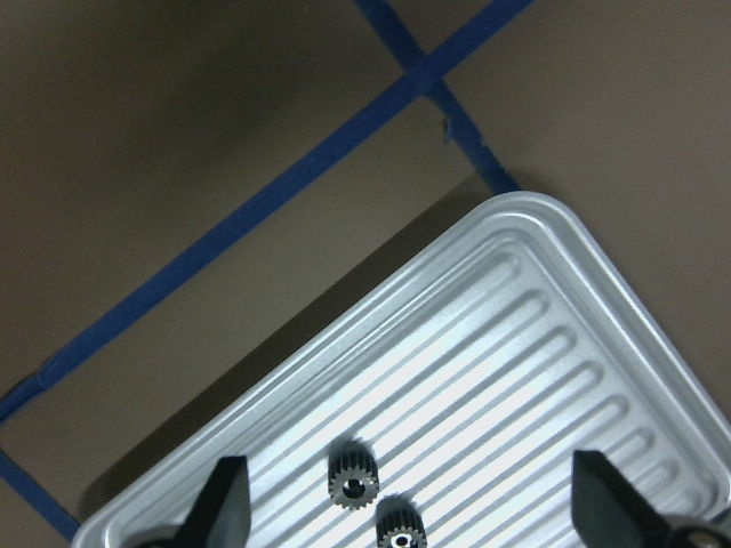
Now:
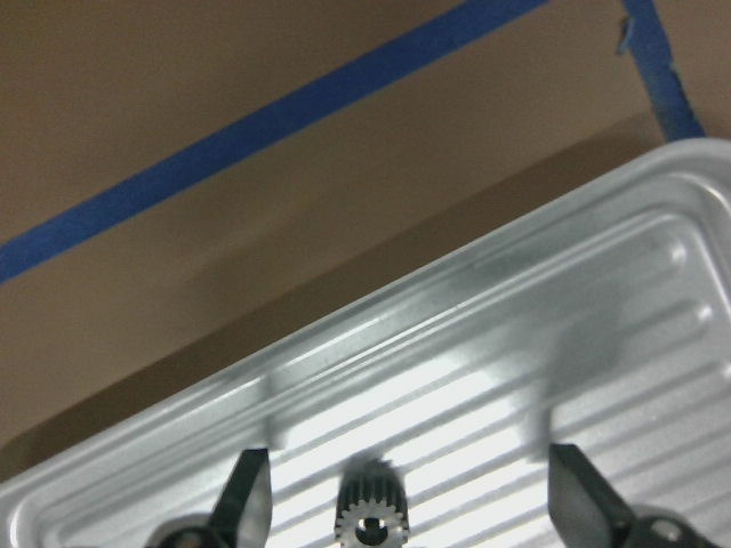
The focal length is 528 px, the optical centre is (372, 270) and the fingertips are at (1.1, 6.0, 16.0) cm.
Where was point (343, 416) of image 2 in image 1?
[320, 416]
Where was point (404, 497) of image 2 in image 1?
[373, 461]
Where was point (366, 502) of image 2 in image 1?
[345, 470]
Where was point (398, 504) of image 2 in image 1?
[367, 466]
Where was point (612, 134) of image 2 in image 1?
[456, 192]
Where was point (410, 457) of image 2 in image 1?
[372, 433]
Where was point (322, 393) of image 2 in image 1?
[302, 403]
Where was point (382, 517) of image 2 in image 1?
[359, 478]
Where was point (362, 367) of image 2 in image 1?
[324, 381]
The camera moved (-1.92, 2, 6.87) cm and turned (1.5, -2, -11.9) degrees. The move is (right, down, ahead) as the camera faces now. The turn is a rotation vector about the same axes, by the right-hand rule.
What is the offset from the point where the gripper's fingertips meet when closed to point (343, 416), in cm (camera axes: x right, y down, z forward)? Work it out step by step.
Same point in image 1: (320, 416)
Lens distortion: small
With the camera's turn undone = (320, 416) rotated by (-1.5, 2, 11.9) degrees = (308, 418)
Shift in x = 308 - 343 = -35 px
Pixels from centre = 308 - 372 = -64 px
Depth = (focal length * move right - pixels from centre * move ahead) / shift = (528 * (-1.92) - (-64) * 6.87) / (-35) = (-1013.76 - (-439.68)) / (-35) = -574.08 / (-35) = 16.4 cm
Right of the camera = (x - centre x) * depth / focal length = (343 - 372) * 16.4 / 528 = -0.9 cm
Down from the camera = (y - centre y) * depth / focal length = (416 - 270) * 16.4 / 528 = 4.5 cm
From the fingertips = (right, down, depth) - fingertips = (-0.9, 4.5, 16.4) - (1.1, 6.0, 16.0) = (-2.0, -1.5, 0.4) cm
Between the fingers? maybe
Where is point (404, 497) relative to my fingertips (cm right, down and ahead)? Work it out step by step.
Same point in image 1: (373, 461)
Lens distortion: small
With the camera's turn undone = (373, 461) rotated by (-1.5, 2, 11.9) degrees = (350, 475)
Shift in x = 350 - 404 = -54 px
Pixels from centre = 350 - 372 = -22 px
Depth = (focal length * move right - pixels from centre * move ahead) / shift = (528 * (-1.92) - (-22) * 6.87) / (-54) = (-1013.76 - (-151.14)) / (-54) = -862.62 / (-54) = 16.0 cm
Right of the camera = (x - centre x) * depth / focal length = (404 - 372) * 16.0 / 528 = 1.0 cm
Down from the camera = (y - centre y) * depth / focal length = (497 - 270) * 16.0 / 528 = 6.9 cm
From the fingertips = (right, down, depth) - fingertips = (1.0, 6.9, 16.0) - (1.1, 6.0, 16.0) = (-0.1, 0.9, 0.0) cm
Between the fingers? yes
